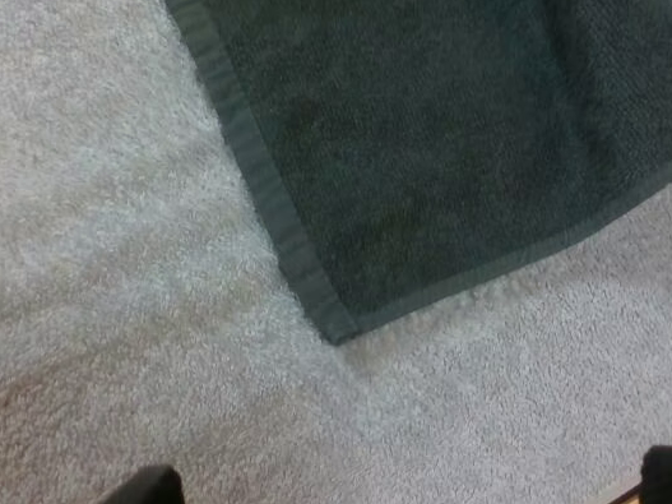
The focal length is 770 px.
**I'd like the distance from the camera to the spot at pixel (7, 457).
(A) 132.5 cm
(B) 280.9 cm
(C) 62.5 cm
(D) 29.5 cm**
D

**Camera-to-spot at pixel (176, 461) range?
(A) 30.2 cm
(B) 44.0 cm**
A

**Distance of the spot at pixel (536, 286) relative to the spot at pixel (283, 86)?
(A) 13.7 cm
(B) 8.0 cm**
A

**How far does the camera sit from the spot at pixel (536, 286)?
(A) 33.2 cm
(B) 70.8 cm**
A

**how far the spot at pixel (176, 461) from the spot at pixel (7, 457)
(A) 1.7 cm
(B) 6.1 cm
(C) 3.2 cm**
B

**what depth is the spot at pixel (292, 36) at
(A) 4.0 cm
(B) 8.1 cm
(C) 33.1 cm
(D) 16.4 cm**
C

